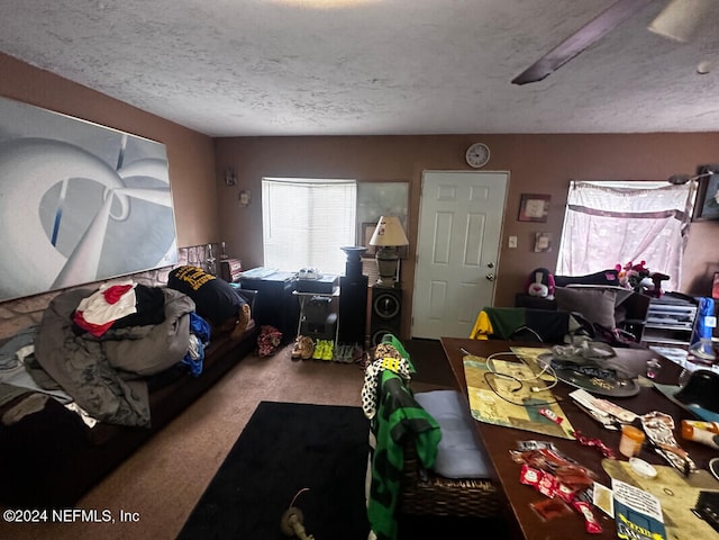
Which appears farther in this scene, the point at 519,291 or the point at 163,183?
the point at 519,291

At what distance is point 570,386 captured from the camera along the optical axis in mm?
1252

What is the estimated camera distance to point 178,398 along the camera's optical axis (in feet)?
6.57

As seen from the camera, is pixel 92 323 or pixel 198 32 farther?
pixel 92 323

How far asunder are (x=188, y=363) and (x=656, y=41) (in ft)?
10.8

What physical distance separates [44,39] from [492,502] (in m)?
3.08

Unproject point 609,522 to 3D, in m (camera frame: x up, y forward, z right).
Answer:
(-0.61, 0.68, 0.60)

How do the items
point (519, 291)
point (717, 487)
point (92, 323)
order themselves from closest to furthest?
point (717, 487)
point (92, 323)
point (519, 291)

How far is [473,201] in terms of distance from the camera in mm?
3213

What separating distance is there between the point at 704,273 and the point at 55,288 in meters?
5.90

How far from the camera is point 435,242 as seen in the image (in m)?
3.35

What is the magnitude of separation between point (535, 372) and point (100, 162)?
3.24 metres

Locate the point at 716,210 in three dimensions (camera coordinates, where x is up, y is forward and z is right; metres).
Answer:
(0.60, 2.85, 3.61)

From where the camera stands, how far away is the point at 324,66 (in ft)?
5.75

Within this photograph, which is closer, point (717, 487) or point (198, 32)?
point (717, 487)

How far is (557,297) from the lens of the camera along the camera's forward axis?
9.24 ft

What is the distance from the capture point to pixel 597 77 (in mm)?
1771

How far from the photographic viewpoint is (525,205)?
314cm

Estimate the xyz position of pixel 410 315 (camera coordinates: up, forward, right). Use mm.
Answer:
(-572, 3539, 642)

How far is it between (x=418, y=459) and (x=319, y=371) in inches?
73.1

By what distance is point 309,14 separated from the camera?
4.18 feet

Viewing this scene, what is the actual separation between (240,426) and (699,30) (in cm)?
337

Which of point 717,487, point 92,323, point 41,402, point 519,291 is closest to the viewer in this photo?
point 717,487
